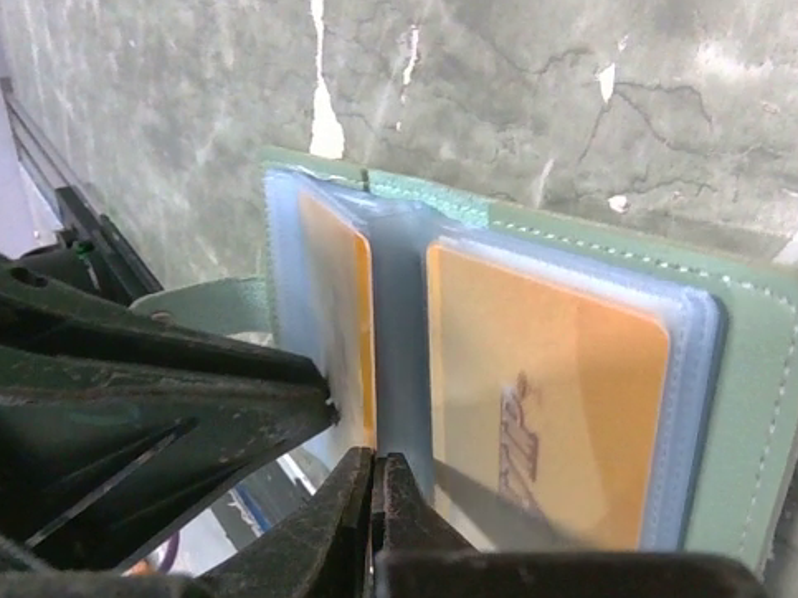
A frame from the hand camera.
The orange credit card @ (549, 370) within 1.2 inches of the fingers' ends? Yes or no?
No.

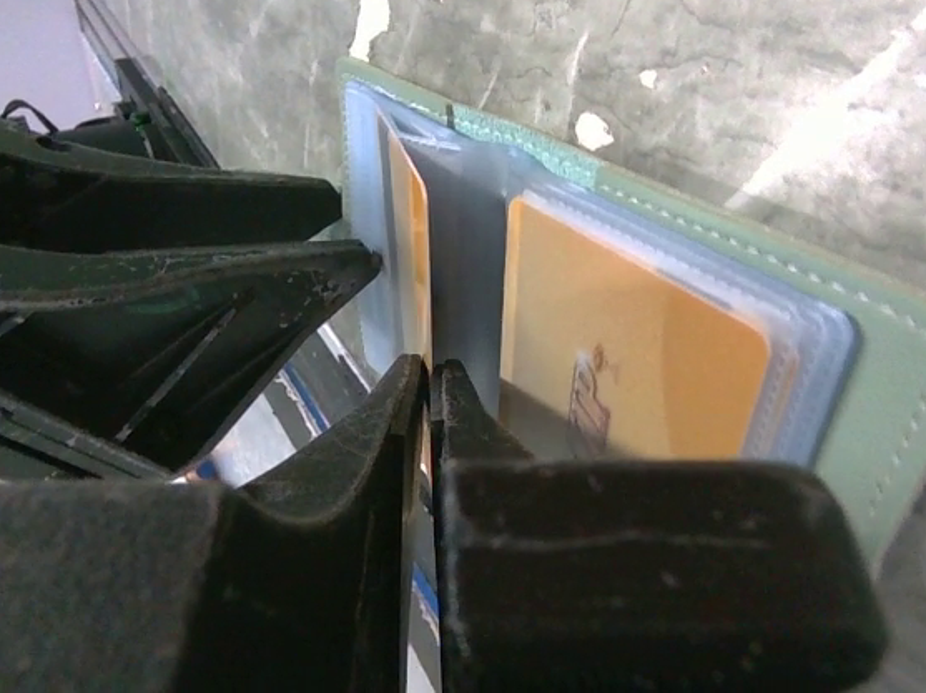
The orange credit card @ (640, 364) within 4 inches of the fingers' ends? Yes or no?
Yes.

